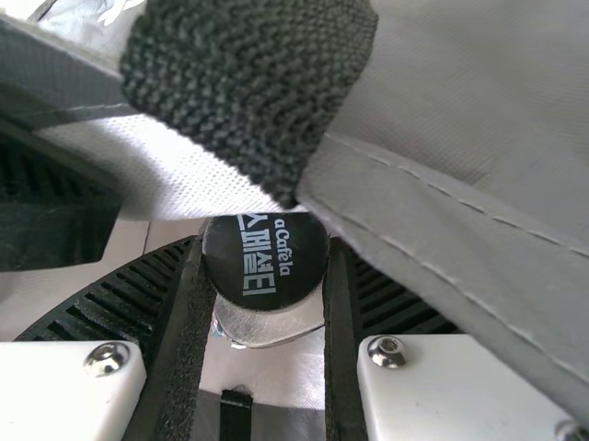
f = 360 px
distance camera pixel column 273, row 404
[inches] 10.3 in.
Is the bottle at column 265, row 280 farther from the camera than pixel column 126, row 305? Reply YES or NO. YES.
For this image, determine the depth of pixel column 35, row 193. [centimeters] It's about 7.6 cm away.
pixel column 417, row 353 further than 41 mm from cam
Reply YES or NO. YES.
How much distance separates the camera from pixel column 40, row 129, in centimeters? Somewhere near 8.6 cm.
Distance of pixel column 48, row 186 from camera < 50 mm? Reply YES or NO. NO.
